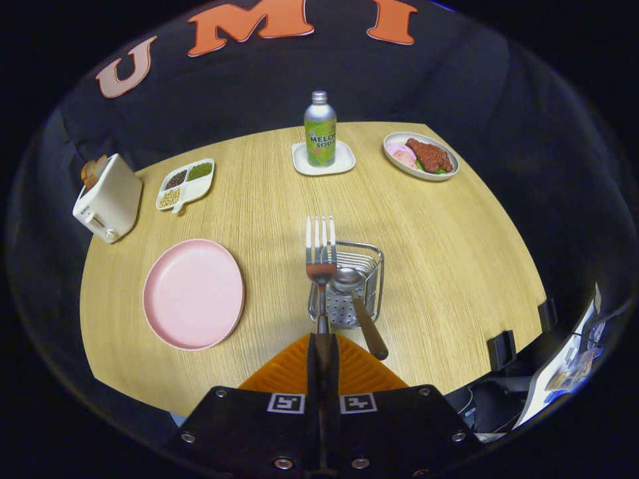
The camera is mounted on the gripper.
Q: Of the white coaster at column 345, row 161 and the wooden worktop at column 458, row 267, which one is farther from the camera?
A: The white coaster.
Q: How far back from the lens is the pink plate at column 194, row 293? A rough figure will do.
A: 0.31 meters.
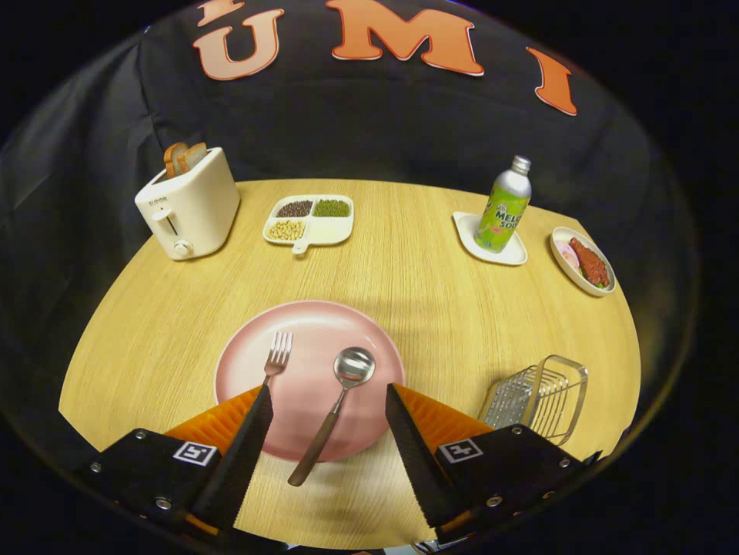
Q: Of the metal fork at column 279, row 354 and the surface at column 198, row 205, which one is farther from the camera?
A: The surface at column 198, row 205.
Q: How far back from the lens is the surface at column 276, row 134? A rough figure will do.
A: 0.60 meters.
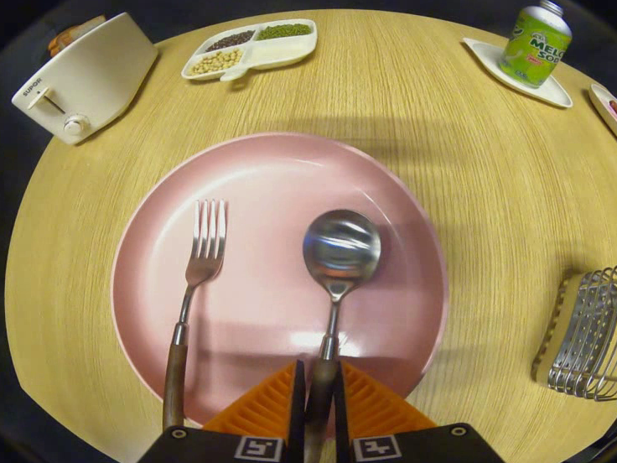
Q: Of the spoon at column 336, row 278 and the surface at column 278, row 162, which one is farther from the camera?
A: The surface at column 278, row 162.
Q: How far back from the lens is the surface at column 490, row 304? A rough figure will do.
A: 0.15 meters.
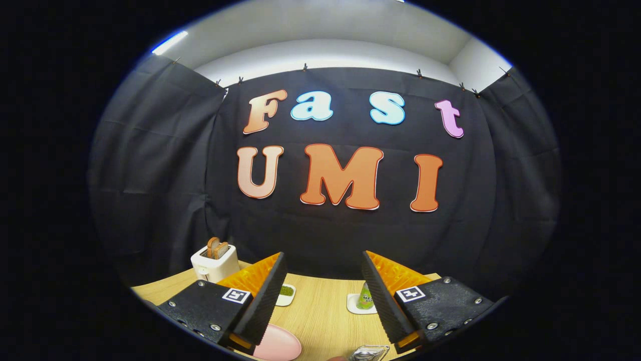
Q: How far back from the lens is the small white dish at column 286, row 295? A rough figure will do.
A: 0.47 meters.
